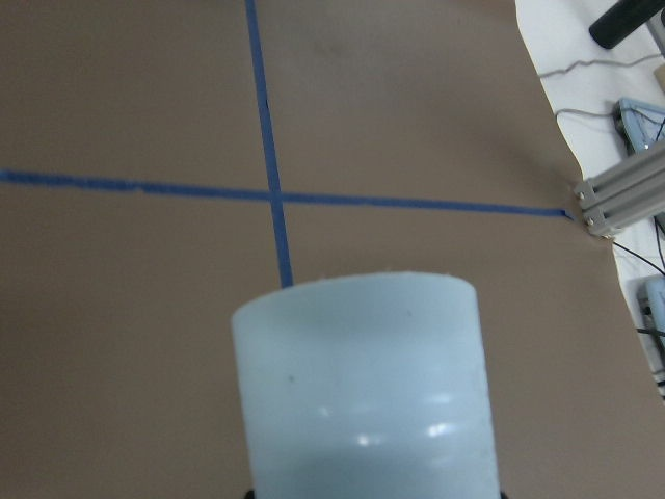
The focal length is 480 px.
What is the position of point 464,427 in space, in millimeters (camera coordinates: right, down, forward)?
(31, 42, 112)

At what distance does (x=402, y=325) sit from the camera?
111 mm

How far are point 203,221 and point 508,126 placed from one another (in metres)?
0.391

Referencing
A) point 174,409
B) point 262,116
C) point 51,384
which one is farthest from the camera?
point 262,116

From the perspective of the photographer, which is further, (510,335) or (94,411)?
(510,335)

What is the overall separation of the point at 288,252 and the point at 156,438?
15.7 centimetres

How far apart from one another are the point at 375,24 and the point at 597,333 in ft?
1.337

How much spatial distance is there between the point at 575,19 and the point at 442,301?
1.125 meters

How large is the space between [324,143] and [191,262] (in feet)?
0.555

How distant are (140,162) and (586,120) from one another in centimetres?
79.8

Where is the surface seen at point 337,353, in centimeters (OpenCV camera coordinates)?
(0.1, 2.4, 10.9)

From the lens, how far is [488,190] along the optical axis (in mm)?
505

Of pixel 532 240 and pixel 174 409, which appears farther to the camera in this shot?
pixel 532 240

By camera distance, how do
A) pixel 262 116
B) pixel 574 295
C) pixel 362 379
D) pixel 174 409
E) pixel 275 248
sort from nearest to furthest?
1. pixel 362 379
2. pixel 174 409
3. pixel 275 248
4. pixel 262 116
5. pixel 574 295

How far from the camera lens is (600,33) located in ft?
3.258

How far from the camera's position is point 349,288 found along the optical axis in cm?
11.1

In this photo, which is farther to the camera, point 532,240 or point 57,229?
point 532,240

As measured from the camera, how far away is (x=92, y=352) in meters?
0.289

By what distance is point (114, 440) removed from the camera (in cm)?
27.6

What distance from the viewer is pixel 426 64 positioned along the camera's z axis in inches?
21.52

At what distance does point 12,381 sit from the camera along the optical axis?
26.6 centimetres

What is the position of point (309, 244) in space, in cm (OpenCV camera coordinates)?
(-2.0, -0.3, 38.5)

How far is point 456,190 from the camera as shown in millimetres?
484
